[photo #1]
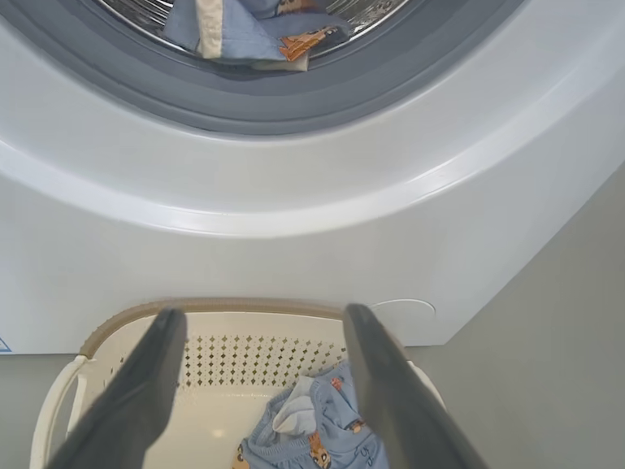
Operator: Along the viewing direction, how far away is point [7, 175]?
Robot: Close to 21.8 cm.
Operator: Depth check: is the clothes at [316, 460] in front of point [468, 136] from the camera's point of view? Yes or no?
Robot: no
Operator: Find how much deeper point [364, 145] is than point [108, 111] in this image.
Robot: Around 5.6 cm, I think.
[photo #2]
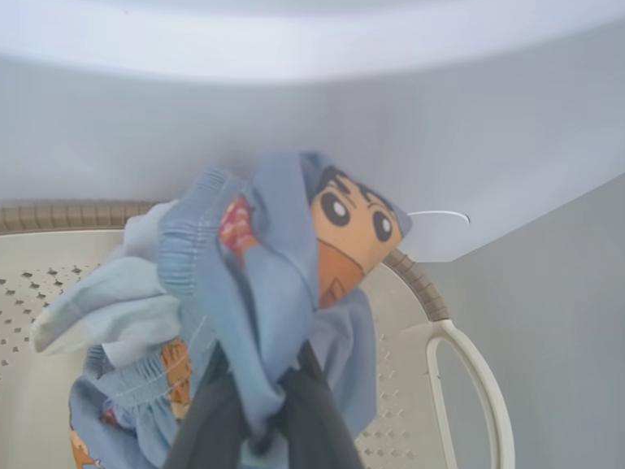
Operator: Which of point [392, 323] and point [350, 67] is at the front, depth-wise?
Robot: Point [350, 67].
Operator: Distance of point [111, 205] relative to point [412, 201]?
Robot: That's roughly 16.0 cm.
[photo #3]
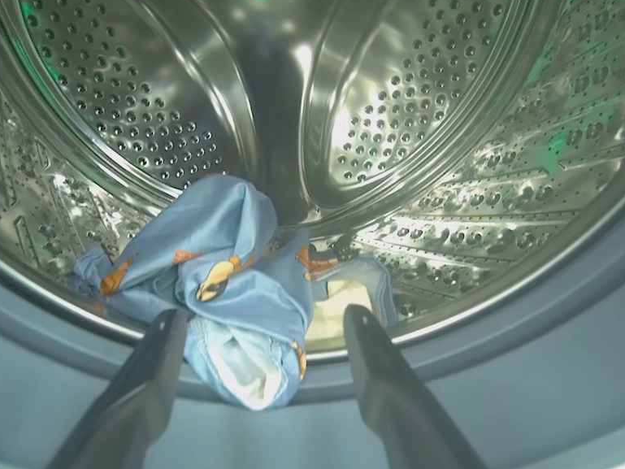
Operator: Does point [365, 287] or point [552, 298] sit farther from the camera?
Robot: Point [365, 287] is more distant.
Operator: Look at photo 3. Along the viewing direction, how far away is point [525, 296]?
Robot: Roughly 18.9 cm.
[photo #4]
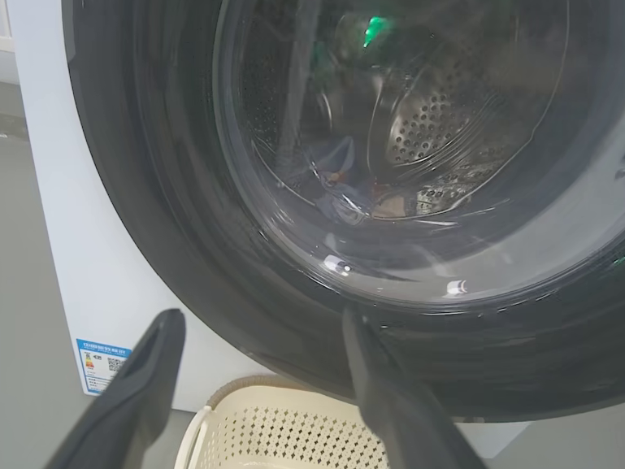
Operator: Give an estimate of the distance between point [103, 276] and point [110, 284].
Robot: Straight line: 1.1 cm.
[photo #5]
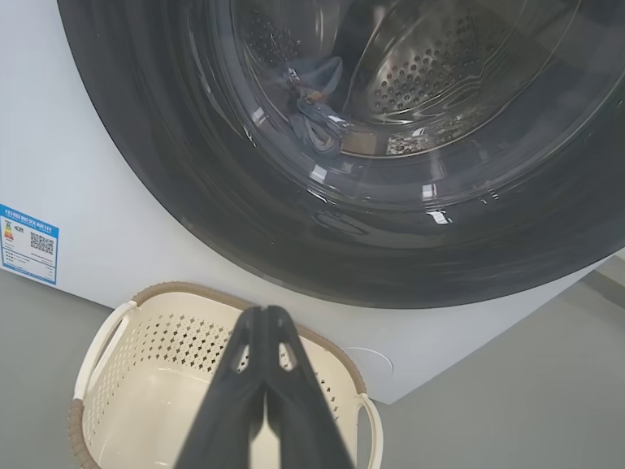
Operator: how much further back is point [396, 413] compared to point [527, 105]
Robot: Roughly 26.7 cm farther from the camera.
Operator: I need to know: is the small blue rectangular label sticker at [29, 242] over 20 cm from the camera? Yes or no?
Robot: yes
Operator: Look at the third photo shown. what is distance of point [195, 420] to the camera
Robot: Somewhere near 15.8 cm.
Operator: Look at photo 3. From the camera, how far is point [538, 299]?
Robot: The depth is 18.4 cm.
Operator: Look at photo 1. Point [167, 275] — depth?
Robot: I'd say 31.7 cm.
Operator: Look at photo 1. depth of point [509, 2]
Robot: Estimated at 21.9 cm.
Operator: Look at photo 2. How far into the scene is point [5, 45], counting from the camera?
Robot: Estimated at 10.1 cm.
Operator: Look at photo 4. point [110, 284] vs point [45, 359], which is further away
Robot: Point [45, 359], it's more distant.
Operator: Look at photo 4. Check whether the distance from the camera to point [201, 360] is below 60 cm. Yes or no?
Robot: yes
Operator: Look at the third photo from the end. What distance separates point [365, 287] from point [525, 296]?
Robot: Around 8.2 cm, point to point.
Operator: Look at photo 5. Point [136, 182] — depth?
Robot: 34.9 cm from the camera.
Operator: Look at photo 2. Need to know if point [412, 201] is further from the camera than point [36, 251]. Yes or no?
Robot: yes
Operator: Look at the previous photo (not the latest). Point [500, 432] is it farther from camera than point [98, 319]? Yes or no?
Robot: yes
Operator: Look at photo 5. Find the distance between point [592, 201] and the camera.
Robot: I'd estimate 31.1 cm.
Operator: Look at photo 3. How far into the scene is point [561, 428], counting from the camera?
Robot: It's 14.6 cm away.
